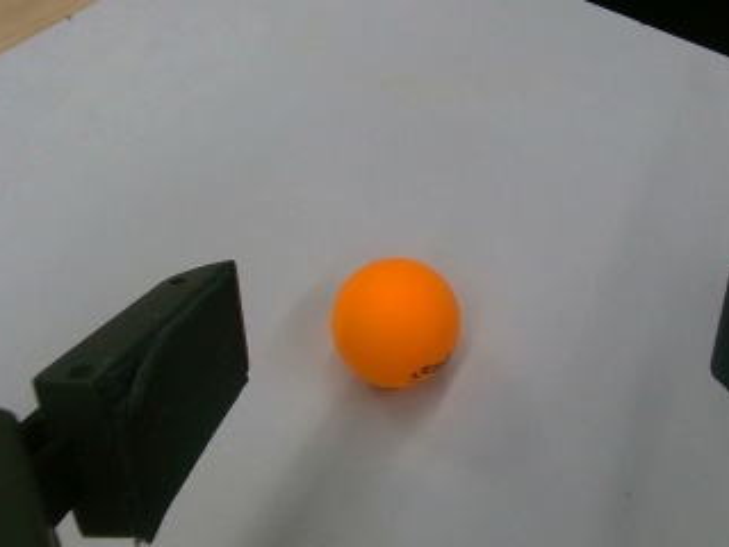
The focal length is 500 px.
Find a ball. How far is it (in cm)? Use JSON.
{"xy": [395, 320], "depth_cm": 13.9}
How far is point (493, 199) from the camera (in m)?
0.213
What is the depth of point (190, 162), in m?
0.200
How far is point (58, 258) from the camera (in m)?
0.171
